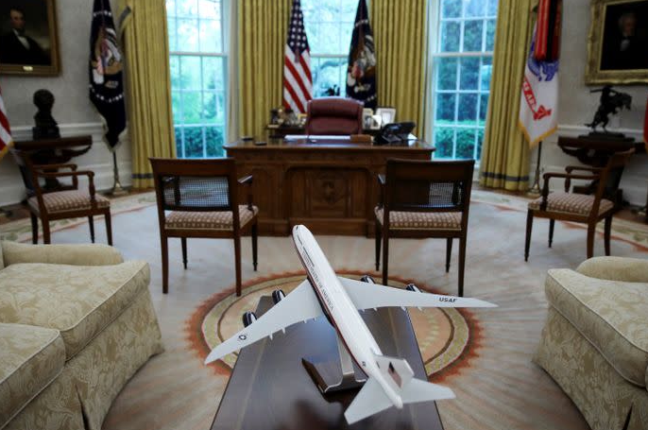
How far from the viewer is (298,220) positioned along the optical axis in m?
4.47

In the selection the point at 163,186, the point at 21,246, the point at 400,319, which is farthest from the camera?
the point at 163,186

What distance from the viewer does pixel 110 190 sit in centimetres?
650

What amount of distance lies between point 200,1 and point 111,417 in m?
6.37

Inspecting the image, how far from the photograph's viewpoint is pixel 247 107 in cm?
722

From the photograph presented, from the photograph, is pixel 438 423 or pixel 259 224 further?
pixel 259 224

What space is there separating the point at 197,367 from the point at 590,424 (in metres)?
1.66

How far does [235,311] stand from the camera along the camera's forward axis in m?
2.97

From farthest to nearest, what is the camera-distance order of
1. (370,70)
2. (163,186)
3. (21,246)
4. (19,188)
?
(370,70) → (19,188) → (163,186) → (21,246)

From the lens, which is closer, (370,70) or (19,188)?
(19,188)

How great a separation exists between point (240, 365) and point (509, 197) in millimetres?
5208

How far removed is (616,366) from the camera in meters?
1.72

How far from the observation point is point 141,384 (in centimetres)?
223

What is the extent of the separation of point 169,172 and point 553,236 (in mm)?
3273

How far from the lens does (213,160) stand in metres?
2.91

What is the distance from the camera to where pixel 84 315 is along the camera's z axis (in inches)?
73.2

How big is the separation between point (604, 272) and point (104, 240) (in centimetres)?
379

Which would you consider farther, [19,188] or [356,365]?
[19,188]

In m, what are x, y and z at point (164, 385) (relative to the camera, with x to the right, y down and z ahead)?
(-0.70, 0.74, 2.21)

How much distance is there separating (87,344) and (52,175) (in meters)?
2.34

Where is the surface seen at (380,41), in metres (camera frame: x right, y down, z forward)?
(0.77, -2.38, 7.02)

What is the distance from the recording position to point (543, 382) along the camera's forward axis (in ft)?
7.39

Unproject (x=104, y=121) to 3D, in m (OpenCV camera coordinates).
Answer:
(-2.67, -1.13, 6.23)
